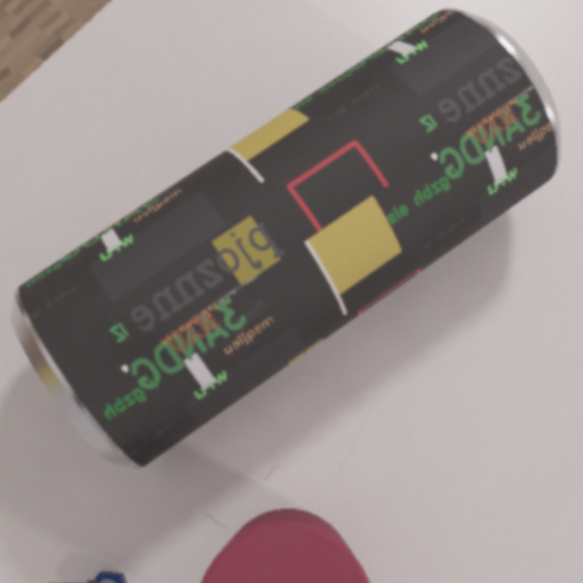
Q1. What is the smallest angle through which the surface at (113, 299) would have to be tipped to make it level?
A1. 9°.

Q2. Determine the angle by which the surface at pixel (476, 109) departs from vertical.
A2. 76°.

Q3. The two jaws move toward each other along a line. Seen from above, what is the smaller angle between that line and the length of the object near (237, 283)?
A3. 34°.

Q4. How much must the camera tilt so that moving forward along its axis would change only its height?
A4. 12°.

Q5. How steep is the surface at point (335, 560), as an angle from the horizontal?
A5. 1°.

